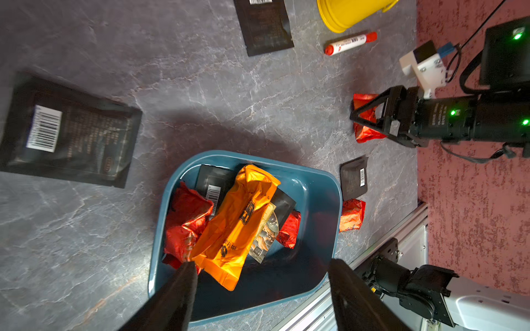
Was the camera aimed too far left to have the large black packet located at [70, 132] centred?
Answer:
No
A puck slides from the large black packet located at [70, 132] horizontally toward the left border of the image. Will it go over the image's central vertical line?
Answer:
No
